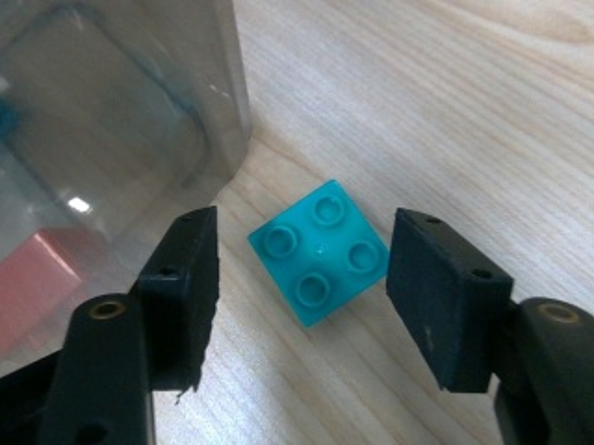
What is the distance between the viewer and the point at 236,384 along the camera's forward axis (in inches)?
5.06

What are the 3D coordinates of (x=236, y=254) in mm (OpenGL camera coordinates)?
(-21, -11, -137)

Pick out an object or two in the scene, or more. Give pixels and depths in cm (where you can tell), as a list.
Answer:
- clear plastic rectangular container (56,112)
- clear bin (56,139)
- teal brick (320,251): 11.8 cm

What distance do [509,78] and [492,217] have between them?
5.0 cm

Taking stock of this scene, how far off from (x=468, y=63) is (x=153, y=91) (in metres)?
0.115

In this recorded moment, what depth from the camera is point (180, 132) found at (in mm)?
147

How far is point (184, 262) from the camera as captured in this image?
0.075 m

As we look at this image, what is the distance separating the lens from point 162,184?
0.143 metres

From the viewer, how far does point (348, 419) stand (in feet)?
0.408

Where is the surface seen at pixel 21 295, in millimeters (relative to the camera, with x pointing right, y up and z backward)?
(-74, -20, -102)

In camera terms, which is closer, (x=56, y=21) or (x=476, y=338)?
(x=476, y=338)

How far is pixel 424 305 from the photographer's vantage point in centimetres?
8.7

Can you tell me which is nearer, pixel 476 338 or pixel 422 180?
pixel 476 338

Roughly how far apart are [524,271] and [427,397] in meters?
0.049

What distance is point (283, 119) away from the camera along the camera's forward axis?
0.479 feet

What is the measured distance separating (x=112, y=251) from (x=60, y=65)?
0.267ft

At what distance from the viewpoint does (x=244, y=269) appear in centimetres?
13.6

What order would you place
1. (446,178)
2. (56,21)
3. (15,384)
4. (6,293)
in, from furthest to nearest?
(56,21) > (446,178) > (6,293) > (15,384)
